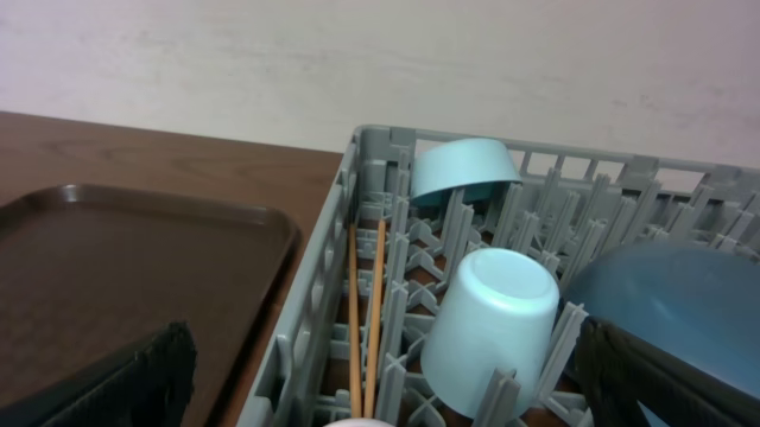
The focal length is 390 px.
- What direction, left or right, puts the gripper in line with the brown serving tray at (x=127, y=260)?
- left
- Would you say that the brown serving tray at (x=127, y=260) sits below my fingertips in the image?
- no
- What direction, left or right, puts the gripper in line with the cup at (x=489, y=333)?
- right
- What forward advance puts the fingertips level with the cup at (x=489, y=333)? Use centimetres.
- 9 centimetres
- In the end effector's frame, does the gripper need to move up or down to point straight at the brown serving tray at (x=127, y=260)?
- down
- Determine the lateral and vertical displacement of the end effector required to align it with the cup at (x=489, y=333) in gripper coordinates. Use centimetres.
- 6 centimetres to the right / 7 centimetres down
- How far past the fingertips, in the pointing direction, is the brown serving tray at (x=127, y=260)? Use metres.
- 0.23 metres
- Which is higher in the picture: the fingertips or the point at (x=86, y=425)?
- the fingertips
